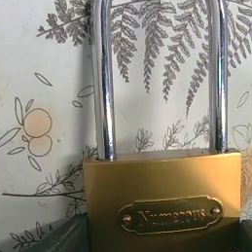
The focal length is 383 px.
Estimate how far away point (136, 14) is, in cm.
14.0
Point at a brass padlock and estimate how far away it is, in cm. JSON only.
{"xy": [162, 217], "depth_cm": 13.5}
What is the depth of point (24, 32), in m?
0.111
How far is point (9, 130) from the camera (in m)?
0.117
